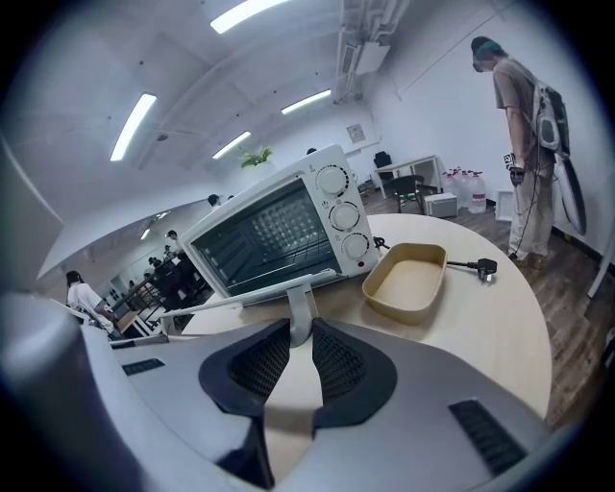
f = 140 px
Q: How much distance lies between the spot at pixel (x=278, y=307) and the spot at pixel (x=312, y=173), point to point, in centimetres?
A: about 30.9 cm
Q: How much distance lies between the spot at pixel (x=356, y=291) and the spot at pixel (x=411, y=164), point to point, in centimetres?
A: about 296.5 cm
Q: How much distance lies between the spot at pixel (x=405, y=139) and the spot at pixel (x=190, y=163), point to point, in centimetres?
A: about 572.5 cm
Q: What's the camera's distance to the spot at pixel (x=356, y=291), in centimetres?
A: about 28.5 cm
